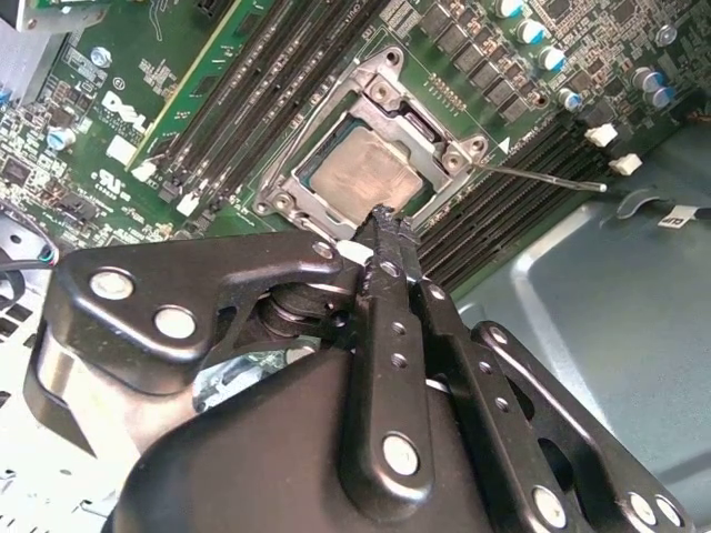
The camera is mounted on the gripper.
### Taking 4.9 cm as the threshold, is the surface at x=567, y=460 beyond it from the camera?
Yes.

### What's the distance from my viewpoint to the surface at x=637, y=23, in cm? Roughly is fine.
18 cm.

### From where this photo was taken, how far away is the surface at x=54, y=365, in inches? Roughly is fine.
3 in.

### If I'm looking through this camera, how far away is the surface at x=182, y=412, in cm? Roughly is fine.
7 cm.

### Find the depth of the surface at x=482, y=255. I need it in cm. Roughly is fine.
24 cm.

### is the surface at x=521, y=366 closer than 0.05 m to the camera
No.

